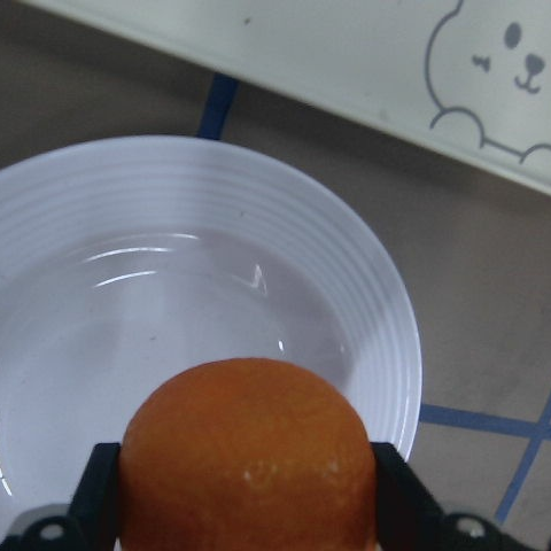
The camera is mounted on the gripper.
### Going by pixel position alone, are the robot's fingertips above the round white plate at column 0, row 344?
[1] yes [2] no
[2]

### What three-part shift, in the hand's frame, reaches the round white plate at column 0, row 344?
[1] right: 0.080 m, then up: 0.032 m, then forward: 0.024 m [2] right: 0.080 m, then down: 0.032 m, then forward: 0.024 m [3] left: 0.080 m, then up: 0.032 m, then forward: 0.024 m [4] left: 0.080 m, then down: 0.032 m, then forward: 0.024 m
[3]

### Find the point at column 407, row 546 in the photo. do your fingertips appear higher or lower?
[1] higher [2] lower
[1]

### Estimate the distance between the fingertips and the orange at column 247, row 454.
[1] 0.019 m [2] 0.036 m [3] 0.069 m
[2]

